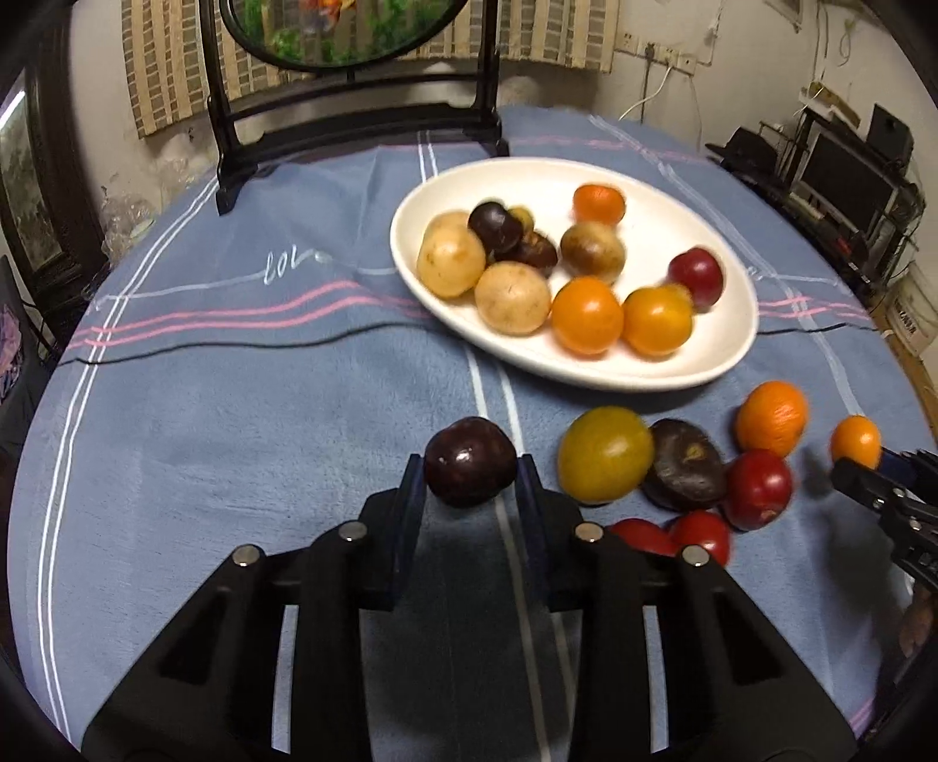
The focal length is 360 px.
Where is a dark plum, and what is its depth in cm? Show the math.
Position in the image: (471, 461)
Edge pixels: (428, 487), (509, 438)
Span in the image = √((509 − 428)² + (487 − 438)²) = 95 px
Physical span ≈ 3.0 cm
Depth = focal length × physical span / span in the image = 360 × 3.0 / 95 = 11.4 cm
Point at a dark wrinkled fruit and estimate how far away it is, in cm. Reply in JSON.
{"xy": [686, 463], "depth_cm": 13.1}
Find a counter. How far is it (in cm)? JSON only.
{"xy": [235, 411], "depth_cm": 16.1}
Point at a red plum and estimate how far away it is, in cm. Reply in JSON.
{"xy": [758, 488], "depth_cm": 11.3}
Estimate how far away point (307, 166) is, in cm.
35.6
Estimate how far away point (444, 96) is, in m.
0.823
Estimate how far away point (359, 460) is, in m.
0.151
